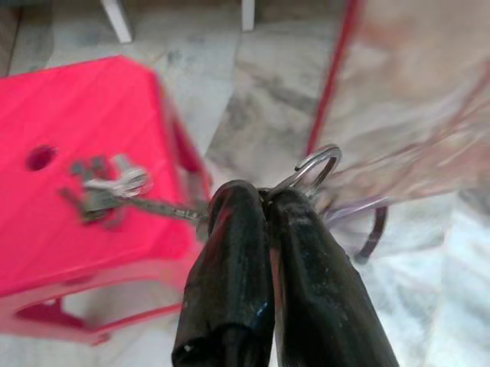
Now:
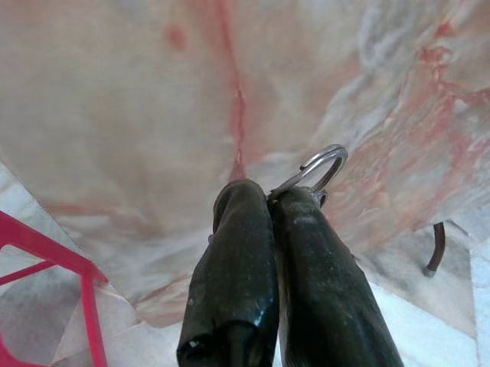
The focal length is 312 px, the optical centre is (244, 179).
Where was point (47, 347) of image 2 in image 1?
hidden
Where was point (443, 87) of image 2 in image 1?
out of view
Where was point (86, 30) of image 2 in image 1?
out of view
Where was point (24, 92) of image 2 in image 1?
out of view
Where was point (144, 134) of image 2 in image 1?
out of view
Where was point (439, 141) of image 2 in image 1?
out of view
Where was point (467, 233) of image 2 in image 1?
out of view
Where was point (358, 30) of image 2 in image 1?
out of view
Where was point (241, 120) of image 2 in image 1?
out of view
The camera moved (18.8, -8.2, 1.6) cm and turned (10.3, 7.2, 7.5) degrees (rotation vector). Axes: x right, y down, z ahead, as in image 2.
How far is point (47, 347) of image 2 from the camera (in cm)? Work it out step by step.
In image 1: hidden, so can't triangulate
Estimated depth ~ 68.8 cm
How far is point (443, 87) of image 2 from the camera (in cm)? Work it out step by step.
In image 1: out of view, so can't triangulate
Estimated depth ~ 28.2 cm
